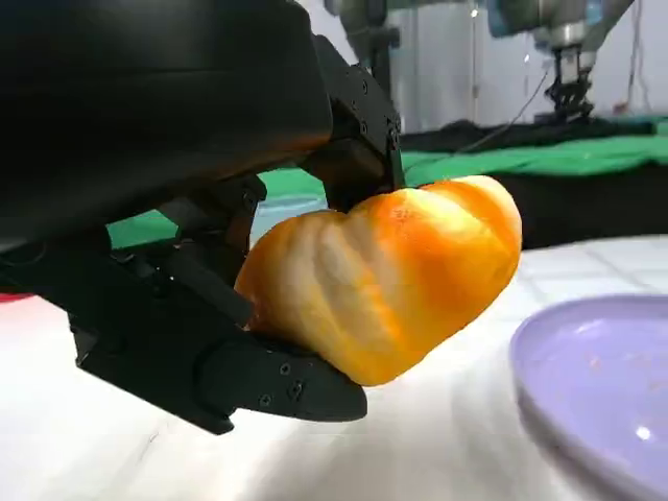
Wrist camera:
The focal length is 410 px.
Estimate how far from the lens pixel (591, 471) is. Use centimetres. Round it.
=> 18 centimetres
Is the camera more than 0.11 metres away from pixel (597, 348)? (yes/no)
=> yes
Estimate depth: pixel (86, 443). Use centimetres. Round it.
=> 24 centimetres
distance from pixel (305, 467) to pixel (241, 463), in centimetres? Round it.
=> 3 centimetres
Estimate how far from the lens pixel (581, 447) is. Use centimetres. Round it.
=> 17 centimetres
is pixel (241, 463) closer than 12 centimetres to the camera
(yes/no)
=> no
